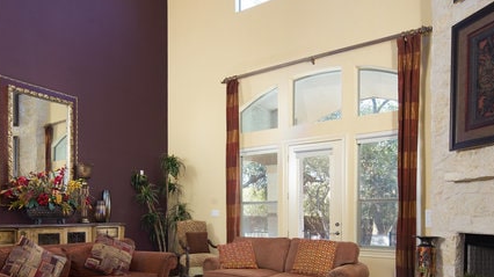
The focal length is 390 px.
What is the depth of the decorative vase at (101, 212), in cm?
599.6
